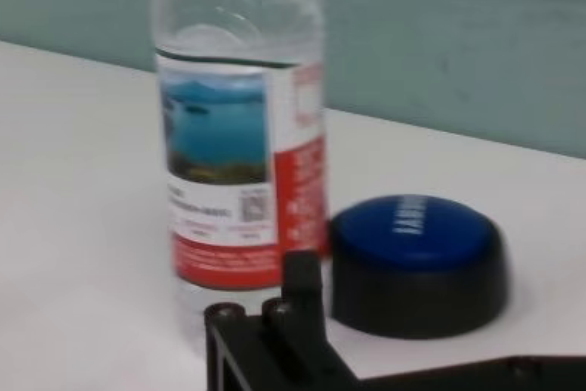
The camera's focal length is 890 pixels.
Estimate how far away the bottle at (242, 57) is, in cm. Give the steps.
Physical size ≈ 5.9 cm
Edges: (157, 59), (322, 57)
Size in the image = √((322 − 157)² + (59 − 57)²) = 165 px
Depth = focal length × physical size ÷ size in the image = 890 × 5.9 ÷ 165 = 31.8 cm
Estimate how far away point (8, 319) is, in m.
0.40
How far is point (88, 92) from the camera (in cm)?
74.1
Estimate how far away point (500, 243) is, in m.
0.39
